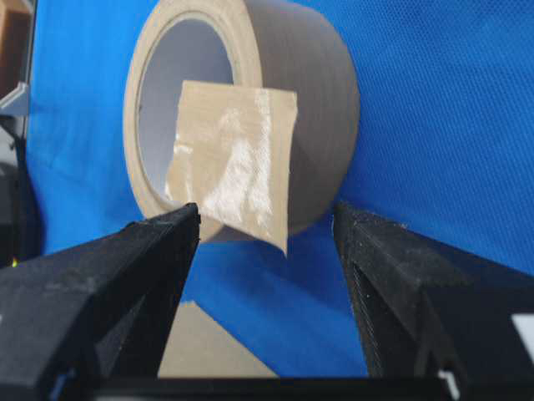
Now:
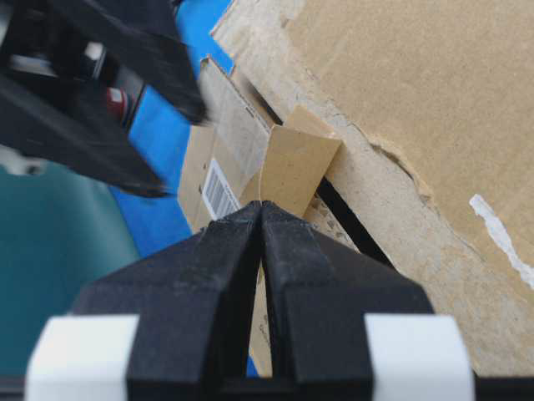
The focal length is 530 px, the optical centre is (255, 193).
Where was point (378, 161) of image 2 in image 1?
out of view
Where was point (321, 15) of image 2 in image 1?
out of view
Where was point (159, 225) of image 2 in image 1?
out of view
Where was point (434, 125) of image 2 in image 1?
out of view
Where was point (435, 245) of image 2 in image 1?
out of view
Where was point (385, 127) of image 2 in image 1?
out of view
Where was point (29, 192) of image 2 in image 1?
out of view
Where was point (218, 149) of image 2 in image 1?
out of view
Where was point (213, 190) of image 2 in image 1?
out of view
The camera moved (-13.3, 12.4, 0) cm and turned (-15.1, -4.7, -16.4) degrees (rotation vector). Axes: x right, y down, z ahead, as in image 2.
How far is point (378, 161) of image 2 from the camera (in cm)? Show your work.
In image 1: out of view, so can't triangulate
Depth by eye ≈ 18.6 cm
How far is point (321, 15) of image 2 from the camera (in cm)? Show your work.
In image 1: out of view, so can't triangulate
Depth by eye ≈ 22.1 cm
